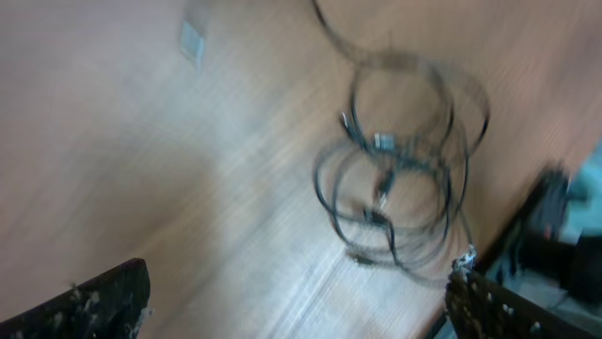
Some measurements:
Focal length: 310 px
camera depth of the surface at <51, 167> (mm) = 289
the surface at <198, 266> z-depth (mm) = 336
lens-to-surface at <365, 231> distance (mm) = 400
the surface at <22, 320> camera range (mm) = 58
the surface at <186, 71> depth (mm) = 323
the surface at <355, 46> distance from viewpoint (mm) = 383
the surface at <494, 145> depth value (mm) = 464
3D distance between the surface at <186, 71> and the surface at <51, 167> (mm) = 159
